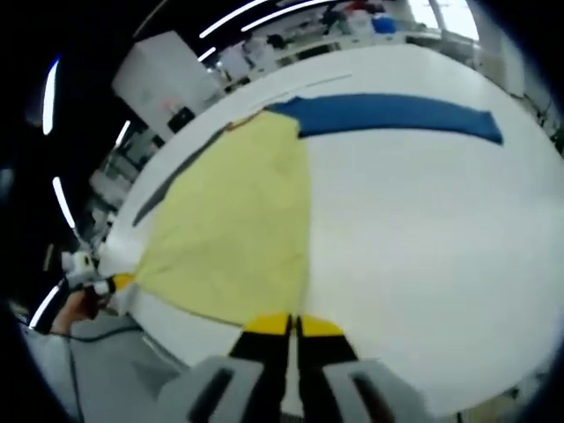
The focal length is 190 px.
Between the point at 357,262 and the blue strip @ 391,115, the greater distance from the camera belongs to the blue strip @ 391,115.
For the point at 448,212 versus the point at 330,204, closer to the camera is the point at 448,212.
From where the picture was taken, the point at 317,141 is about 218 mm away.
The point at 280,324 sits 96 mm from the camera.
